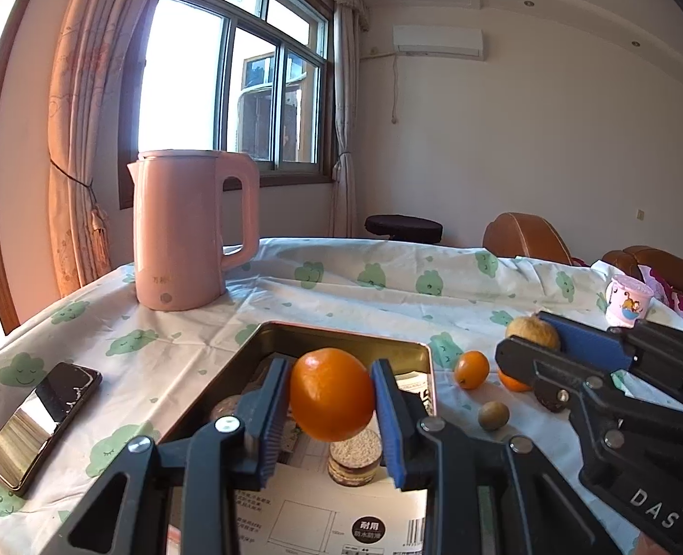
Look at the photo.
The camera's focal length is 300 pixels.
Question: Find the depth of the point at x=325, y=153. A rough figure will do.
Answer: ~8 feet

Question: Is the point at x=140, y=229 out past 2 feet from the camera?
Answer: no

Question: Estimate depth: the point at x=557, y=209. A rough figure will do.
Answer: ~7 feet

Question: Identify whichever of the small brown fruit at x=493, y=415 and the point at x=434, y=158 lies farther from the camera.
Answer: the point at x=434, y=158

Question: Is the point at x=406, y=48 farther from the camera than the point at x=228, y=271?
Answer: yes

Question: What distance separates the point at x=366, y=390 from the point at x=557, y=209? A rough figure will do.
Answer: ~9 feet

